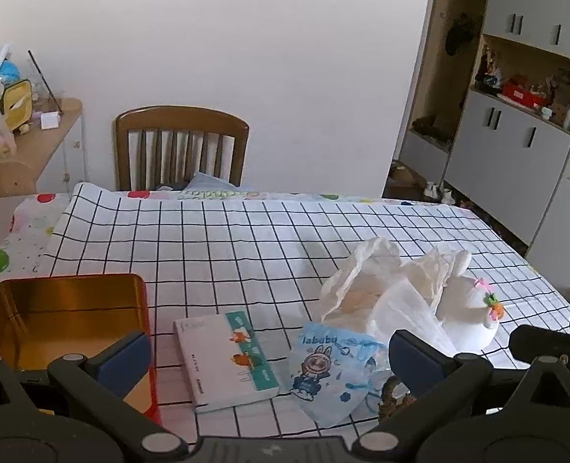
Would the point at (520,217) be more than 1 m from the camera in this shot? yes
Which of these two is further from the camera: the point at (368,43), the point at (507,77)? the point at (507,77)
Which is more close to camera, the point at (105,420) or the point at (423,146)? the point at (105,420)
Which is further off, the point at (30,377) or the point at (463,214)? the point at (463,214)
